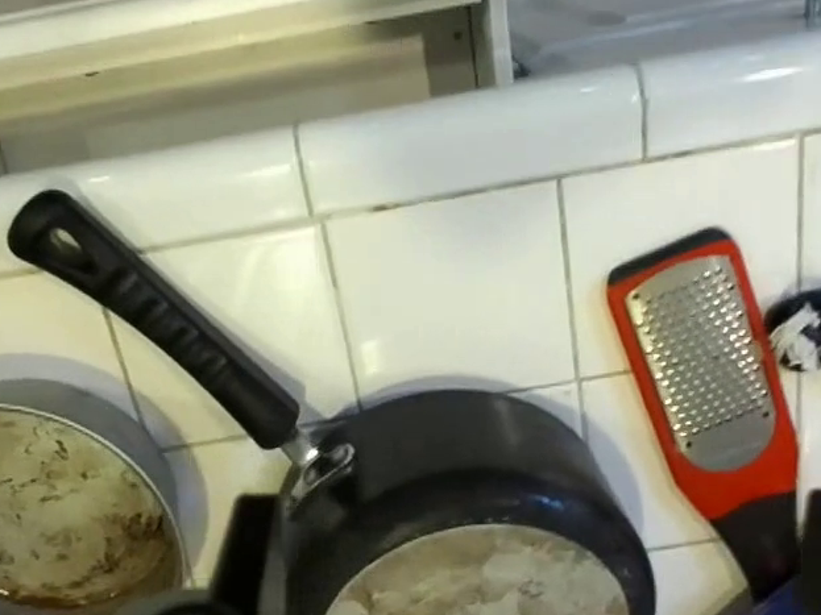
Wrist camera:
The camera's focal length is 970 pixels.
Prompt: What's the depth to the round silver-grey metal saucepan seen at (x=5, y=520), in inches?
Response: approximately 20.3 in

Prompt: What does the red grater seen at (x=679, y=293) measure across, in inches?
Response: approximately 2.5 in

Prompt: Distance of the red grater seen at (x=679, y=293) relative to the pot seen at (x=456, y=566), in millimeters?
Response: approximately 172 mm

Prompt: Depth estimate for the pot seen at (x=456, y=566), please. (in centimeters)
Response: approximately 41.6 cm

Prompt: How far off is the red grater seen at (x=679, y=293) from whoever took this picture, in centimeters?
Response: approximately 46.2 cm

